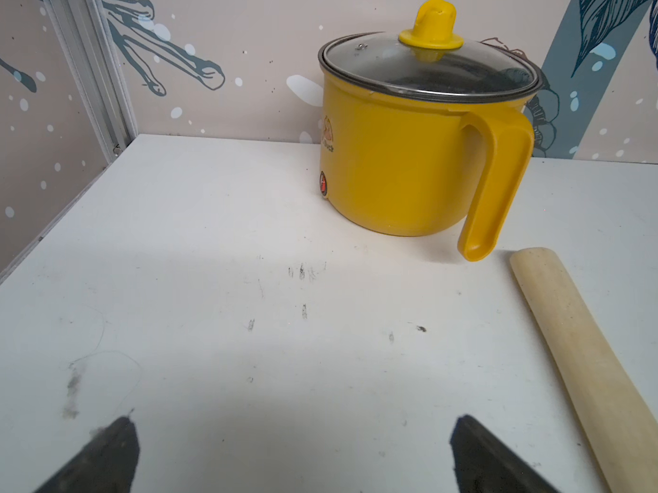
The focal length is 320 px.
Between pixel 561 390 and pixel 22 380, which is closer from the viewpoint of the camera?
pixel 22 380

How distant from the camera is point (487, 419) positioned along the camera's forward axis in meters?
0.200

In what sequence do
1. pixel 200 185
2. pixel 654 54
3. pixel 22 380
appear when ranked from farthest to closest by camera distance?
pixel 654 54 > pixel 200 185 > pixel 22 380

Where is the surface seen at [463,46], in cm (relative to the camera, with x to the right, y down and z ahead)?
(10.3, -14.6, 26.5)

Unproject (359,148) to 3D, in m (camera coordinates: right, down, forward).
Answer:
(0.022, -0.072, 0.254)

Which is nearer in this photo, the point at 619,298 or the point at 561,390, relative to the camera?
the point at 561,390

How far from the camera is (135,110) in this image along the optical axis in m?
0.426

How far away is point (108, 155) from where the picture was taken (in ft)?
1.391

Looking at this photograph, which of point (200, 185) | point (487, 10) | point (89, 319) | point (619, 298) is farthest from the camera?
point (487, 10)

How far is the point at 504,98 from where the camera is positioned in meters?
0.219

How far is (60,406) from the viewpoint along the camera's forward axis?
0.171 m

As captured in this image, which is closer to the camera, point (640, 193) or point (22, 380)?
point (22, 380)

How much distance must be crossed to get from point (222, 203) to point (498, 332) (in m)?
0.259

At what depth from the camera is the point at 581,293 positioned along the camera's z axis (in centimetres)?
28.1

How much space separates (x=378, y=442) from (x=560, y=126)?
0.466 m

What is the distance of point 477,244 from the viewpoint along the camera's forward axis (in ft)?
0.828

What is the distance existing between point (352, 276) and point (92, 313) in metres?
0.198

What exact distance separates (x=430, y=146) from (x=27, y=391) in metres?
0.299

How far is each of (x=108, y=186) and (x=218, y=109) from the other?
180mm

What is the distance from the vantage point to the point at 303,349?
215 mm

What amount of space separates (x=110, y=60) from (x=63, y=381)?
14.88 inches

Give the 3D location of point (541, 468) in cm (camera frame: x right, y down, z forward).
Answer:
(11.2, 11.2, 18.6)

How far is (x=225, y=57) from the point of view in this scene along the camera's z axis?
0.392 metres
